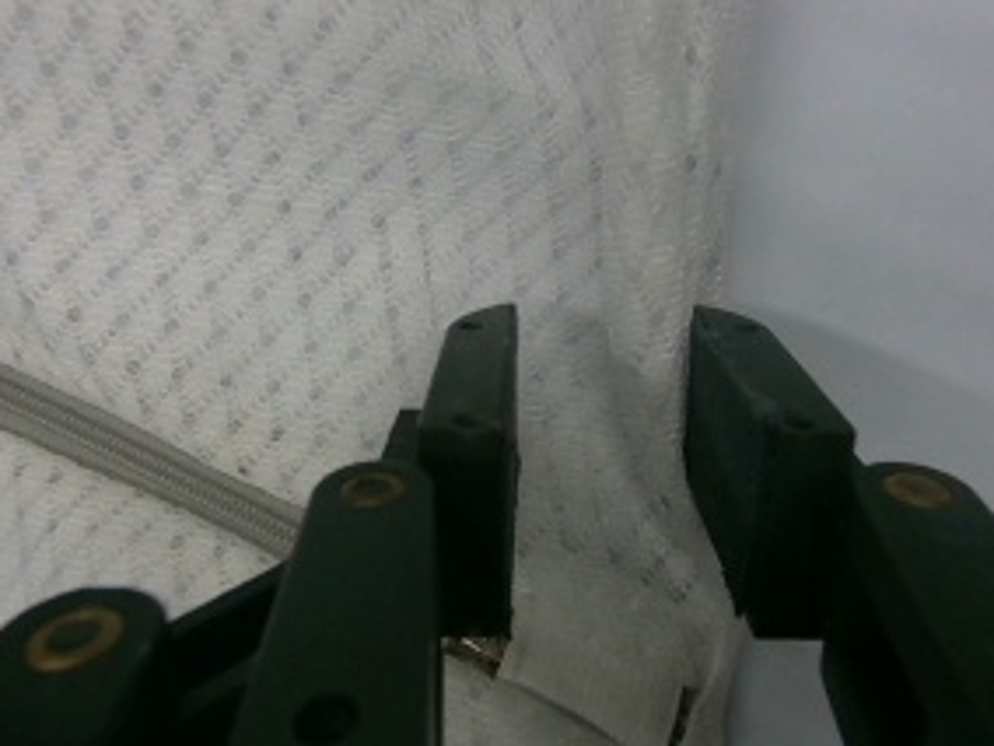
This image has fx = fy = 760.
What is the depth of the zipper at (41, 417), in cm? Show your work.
Actual size ≈ 1.0 cm
Opposite edges: (32, 440), (54, 388)
Size in pixels = √((54 − 32)² + (440 − 388)²) = 56 px
Depth = focal length × actual size / size in pixels = 760 × 1.0 / 56 = 13.6 cm
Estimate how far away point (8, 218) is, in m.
0.135
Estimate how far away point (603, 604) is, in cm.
10.9
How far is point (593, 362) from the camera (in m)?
0.108
